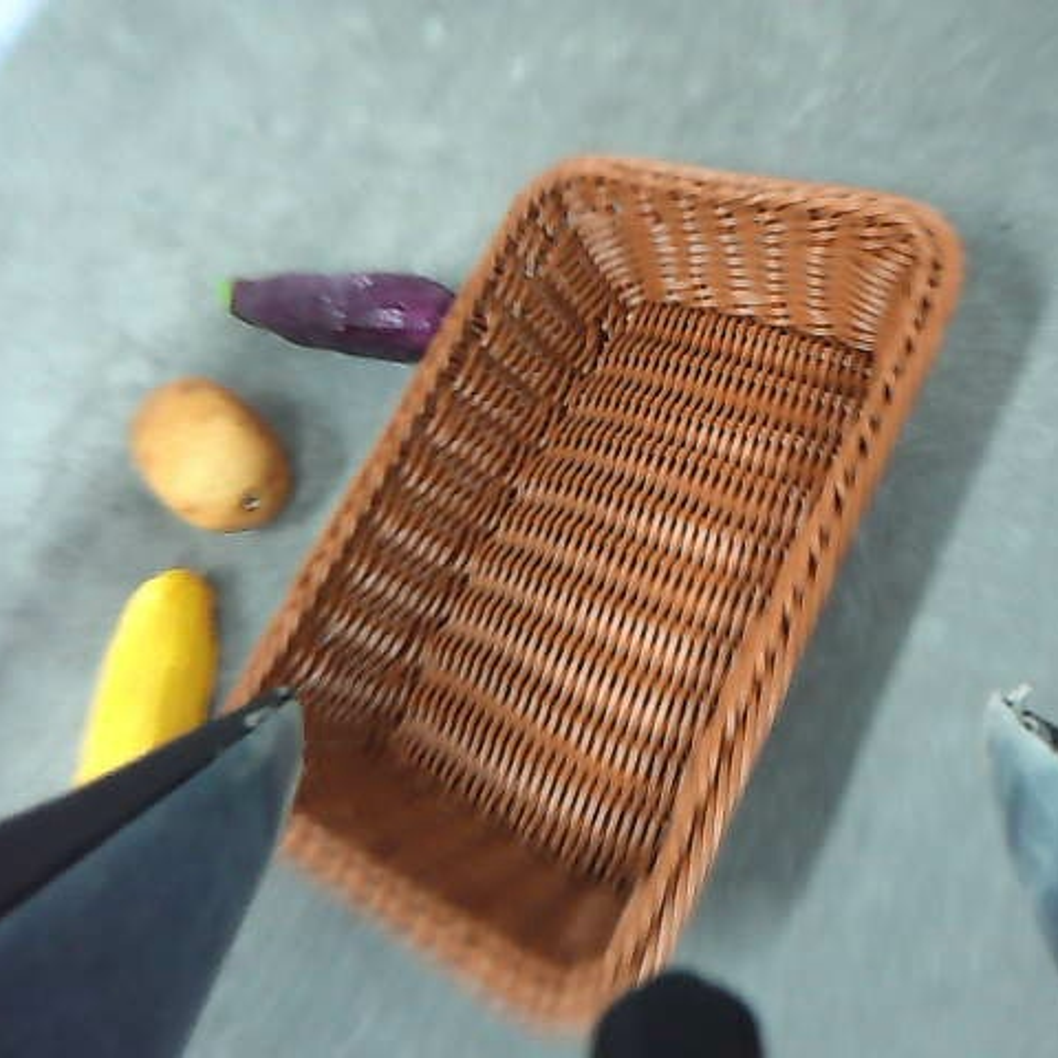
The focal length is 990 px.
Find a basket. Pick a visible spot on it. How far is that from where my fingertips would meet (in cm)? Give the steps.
Where the fingertips would meet: pixel (664, 717), depth ≈ 13.4 cm
Basket: pixel (624, 552), depth ≈ 39.4 cm
Forward = object depth − fingertip depth = 39.4 − 13.4 = 26.0 cm
Right of the fingertips ≈ -1.6 cm
Down from the fingertips ≈ -1.5 cm
Total distance = √(forward² + right² + down²) = √(26.0² + (-1.6)² + (-1.5)²) = 26.1 cm
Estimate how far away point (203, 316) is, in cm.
55.5
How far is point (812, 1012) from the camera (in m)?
0.319
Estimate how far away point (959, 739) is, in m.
0.335
